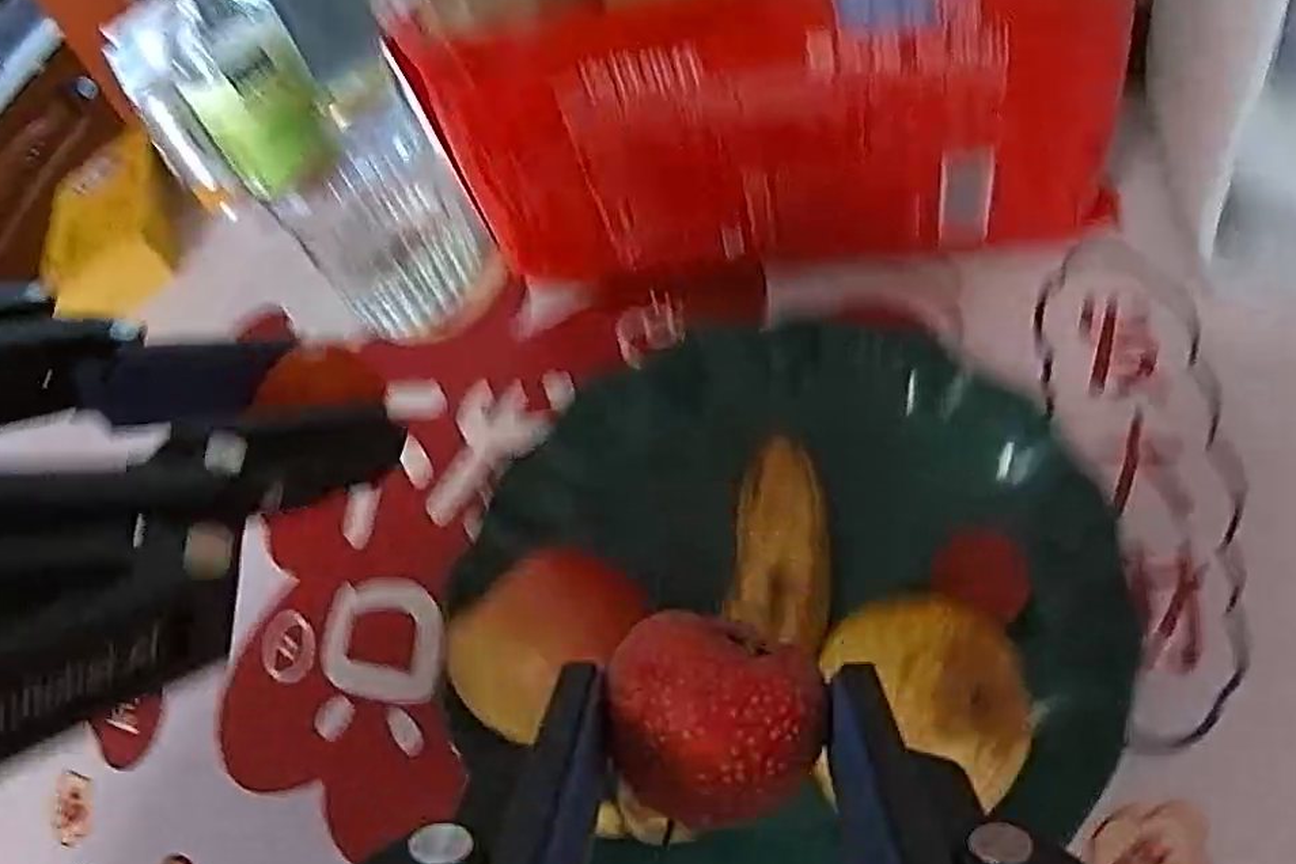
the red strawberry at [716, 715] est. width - 3 centimetres.
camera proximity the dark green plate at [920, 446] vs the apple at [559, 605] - The apple.
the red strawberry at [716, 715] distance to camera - 11 centimetres.
